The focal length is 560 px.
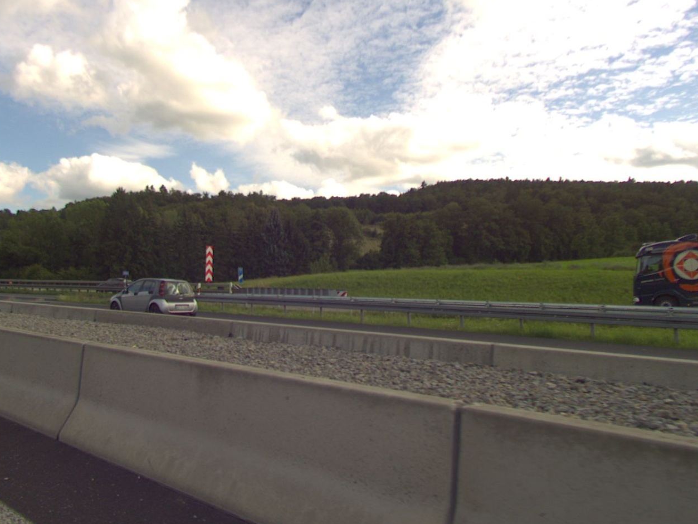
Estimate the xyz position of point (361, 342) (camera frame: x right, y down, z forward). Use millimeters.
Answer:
(291, 1925, 13824)

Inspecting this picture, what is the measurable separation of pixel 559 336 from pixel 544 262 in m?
47.1

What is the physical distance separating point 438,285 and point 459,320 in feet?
86.6

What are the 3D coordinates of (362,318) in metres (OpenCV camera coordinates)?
(0.48, 2.07, 21.50)

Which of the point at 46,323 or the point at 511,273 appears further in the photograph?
the point at 511,273

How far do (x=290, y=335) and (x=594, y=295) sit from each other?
108ft

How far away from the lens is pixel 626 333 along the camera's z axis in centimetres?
1853

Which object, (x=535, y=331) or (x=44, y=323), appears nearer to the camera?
(x=44, y=323)

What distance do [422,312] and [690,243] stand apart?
1792 cm

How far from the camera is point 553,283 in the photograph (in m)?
44.9

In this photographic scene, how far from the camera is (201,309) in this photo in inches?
673

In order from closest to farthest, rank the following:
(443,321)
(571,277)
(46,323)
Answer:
(46,323), (443,321), (571,277)

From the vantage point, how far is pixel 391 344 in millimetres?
13747

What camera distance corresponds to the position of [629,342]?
633 inches

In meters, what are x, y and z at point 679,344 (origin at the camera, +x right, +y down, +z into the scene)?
(8.52, 2.08, 15.51)

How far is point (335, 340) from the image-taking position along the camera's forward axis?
14.3m

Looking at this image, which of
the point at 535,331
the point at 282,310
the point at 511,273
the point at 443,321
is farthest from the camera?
the point at 511,273

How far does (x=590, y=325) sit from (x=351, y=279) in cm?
3813

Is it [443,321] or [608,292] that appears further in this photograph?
[608,292]

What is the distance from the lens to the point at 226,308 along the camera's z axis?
1784 cm

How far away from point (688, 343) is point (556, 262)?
45.6 metres

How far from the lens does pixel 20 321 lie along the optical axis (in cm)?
906

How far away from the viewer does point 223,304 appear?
17.8 metres
